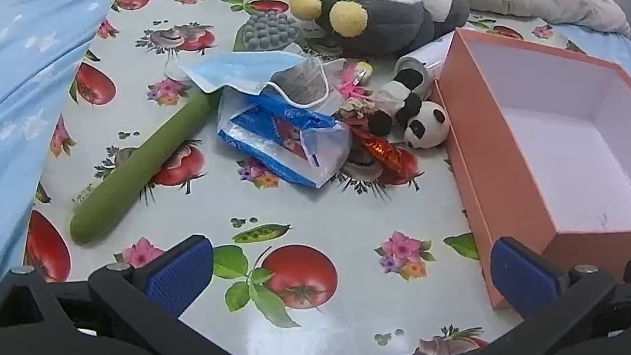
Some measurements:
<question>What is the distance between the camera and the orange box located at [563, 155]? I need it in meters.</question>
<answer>Approx. 0.594 m</answer>
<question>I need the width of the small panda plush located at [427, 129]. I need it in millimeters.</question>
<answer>Approx. 47 mm</answer>
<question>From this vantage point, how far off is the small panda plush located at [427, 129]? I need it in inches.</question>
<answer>Approx. 20.5 in</answer>
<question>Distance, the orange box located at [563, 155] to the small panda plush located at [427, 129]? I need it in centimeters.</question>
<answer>Approx. 23.7 cm</answer>
